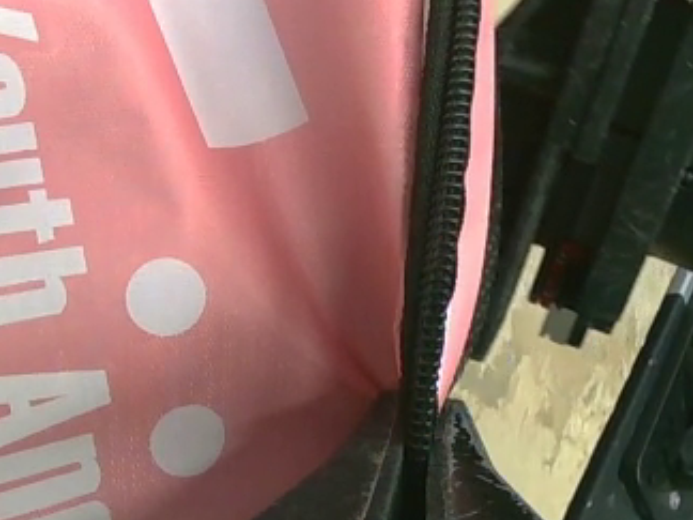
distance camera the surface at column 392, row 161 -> Estimated at 121 millimetres.
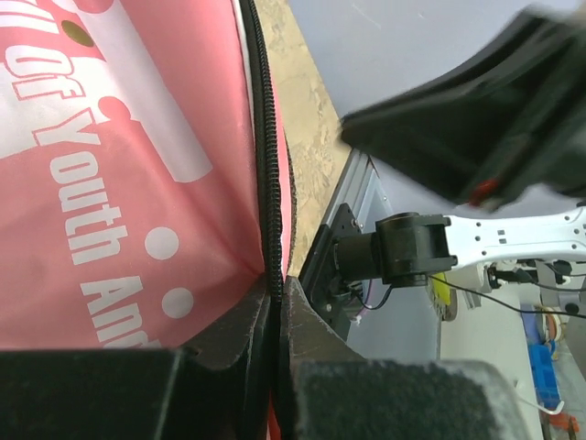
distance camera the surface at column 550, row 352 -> Estimated at 2490 millimetres.
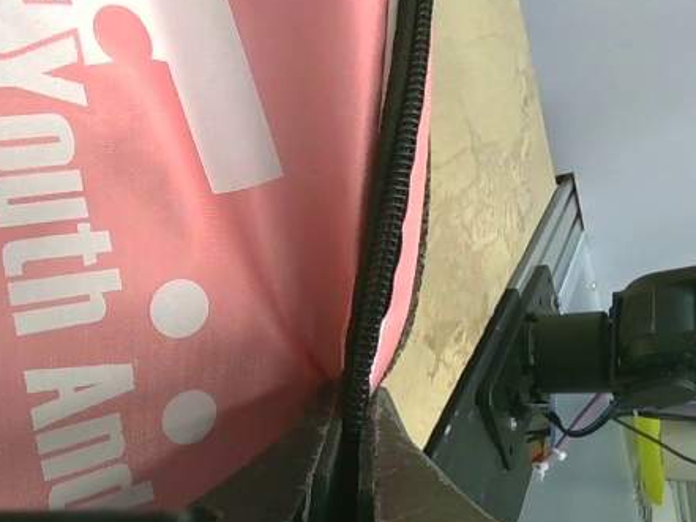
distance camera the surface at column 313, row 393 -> Estimated at 127 millimetres.
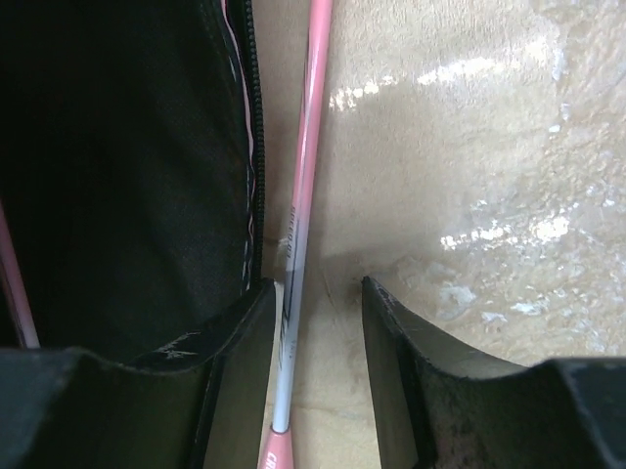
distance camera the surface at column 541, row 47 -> Estimated at 119 millimetres.
